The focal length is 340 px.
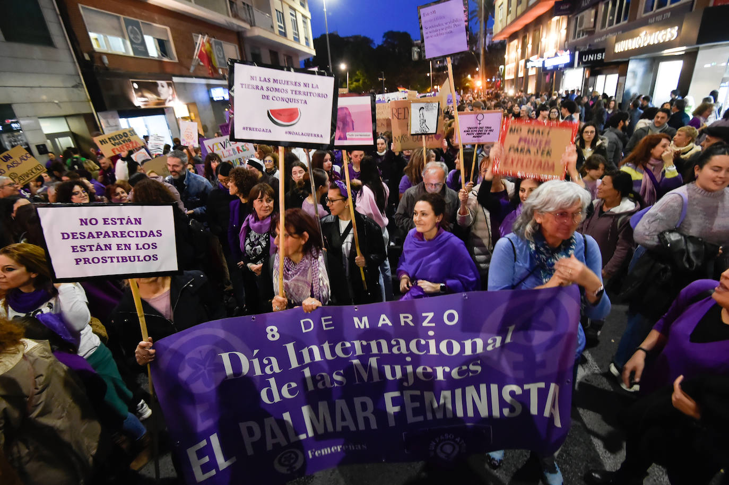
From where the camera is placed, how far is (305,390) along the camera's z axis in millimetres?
2047

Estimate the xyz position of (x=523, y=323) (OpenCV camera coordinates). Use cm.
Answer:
(89, 45, 191)

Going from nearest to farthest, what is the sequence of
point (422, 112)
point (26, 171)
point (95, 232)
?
point (95, 232) → point (422, 112) → point (26, 171)

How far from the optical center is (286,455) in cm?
214

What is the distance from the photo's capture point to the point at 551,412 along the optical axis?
2062 millimetres

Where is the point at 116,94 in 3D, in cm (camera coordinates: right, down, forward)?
(-1034, -619, 1426)

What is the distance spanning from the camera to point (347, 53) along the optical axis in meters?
56.8

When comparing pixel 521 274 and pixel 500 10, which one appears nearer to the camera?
pixel 521 274

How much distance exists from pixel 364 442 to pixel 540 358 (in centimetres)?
121

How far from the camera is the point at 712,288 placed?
1.85 meters

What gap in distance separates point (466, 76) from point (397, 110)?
62378 millimetres

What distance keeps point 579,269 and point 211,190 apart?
15.2 feet

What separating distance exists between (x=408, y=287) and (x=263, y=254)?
1.76 meters

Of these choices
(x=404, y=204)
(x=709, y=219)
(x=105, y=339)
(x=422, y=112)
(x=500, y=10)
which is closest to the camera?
(x=709, y=219)

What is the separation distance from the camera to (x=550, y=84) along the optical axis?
90.7 ft

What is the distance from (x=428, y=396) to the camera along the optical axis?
2.07 m

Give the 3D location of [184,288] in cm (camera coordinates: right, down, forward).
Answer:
(-133, 34, 253)

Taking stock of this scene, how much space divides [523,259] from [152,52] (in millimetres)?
20562

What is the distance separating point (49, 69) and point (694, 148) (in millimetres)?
17835

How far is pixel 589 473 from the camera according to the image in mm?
2352

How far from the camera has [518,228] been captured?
225 cm

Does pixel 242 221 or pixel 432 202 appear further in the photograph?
pixel 242 221
